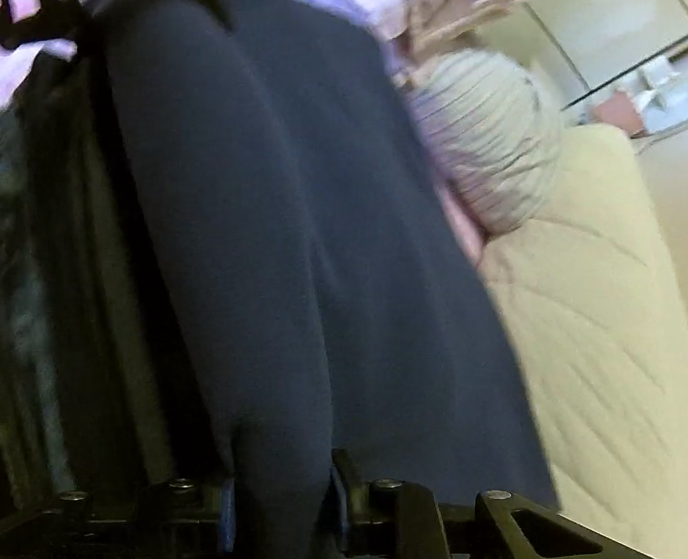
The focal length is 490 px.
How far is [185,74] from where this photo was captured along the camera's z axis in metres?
0.141

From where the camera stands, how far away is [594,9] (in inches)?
60.90

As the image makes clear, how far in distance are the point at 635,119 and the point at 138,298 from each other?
1.546 meters

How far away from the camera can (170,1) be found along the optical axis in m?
0.156

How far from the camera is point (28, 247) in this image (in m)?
0.195

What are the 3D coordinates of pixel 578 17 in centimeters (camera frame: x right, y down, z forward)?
(93.9, -105.2, 160.1)

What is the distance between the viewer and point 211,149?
0.136m

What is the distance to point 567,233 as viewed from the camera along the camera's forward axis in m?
0.678

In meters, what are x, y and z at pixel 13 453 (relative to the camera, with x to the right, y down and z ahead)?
(-0.159, 0.081, 0.190)

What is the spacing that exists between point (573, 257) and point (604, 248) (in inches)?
2.21

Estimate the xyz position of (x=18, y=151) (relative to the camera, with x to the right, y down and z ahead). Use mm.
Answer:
(-166, -73, 213)

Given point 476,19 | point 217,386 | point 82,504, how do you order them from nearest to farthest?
1. point 82,504
2. point 217,386
3. point 476,19

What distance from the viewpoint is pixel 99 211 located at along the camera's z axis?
0.556 feet

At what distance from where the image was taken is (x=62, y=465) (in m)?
0.166

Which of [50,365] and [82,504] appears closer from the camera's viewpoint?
[82,504]

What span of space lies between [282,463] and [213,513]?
0.024m

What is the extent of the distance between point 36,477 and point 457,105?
29.13 inches

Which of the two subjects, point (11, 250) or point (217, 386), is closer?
point (217, 386)

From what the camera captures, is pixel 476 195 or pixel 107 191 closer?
pixel 107 191

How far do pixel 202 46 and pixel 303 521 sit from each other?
0.148 m

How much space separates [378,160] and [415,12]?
0.550 meters

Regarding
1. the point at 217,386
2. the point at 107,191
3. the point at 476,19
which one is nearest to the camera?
the point at 217,386

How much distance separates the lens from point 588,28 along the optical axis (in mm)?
1610
